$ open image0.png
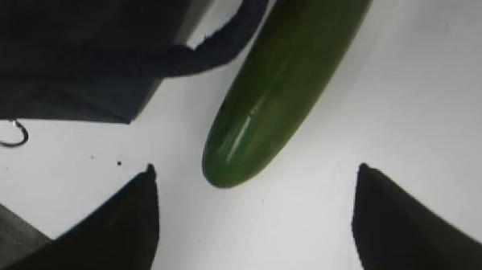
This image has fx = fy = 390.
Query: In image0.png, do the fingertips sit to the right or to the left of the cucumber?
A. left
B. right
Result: A.
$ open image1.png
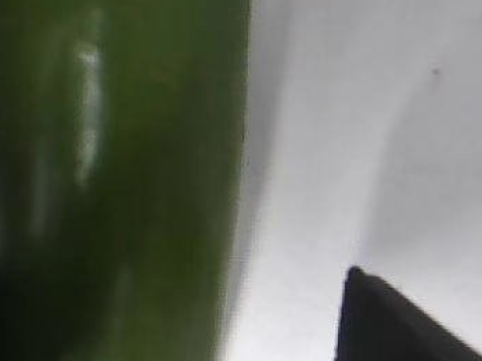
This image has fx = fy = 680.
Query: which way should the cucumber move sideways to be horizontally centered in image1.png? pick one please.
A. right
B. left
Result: A.
